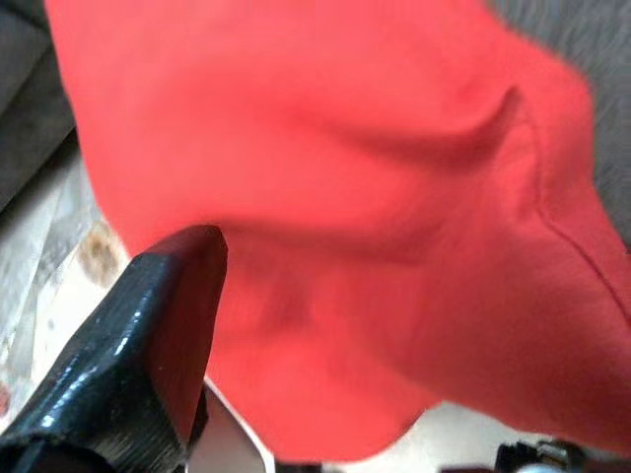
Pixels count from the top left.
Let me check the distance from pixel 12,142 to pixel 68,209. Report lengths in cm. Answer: Roughly 23.3 cm in a straight line.
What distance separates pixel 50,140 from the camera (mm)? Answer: I'd say 871 mm.
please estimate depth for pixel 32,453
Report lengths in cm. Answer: Roughly 5.4 cm.
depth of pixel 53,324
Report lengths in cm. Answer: Estimated at 95.5 cm.
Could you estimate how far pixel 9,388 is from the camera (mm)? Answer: About 990 mm from the camera.
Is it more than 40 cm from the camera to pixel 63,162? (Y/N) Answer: Y
